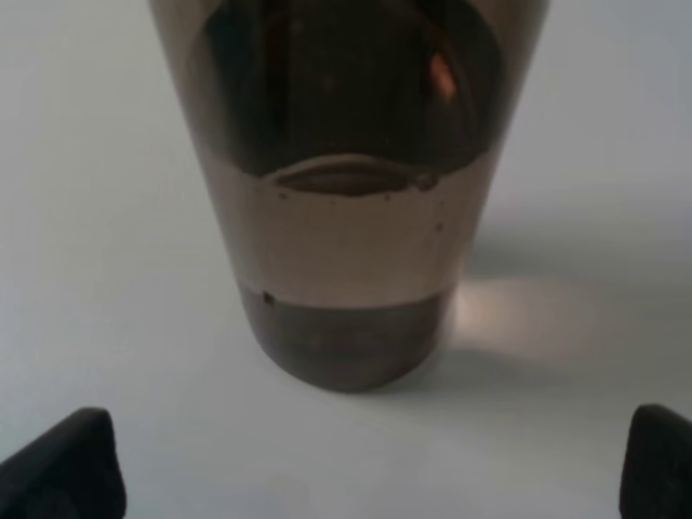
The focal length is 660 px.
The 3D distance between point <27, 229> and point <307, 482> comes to 120 mm.
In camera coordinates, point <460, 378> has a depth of 193 mm.
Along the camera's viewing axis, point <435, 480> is 178 mm out.
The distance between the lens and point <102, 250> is 210 mm.
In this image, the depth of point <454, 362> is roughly 196 mm.
